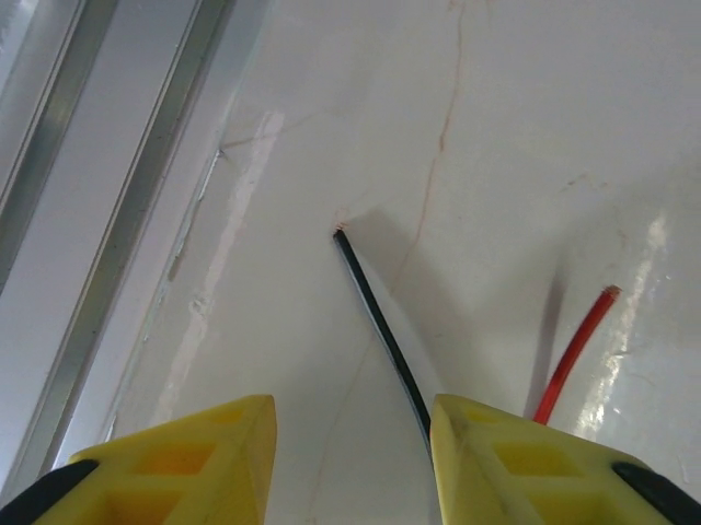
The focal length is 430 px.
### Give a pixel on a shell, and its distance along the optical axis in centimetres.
shell not visible

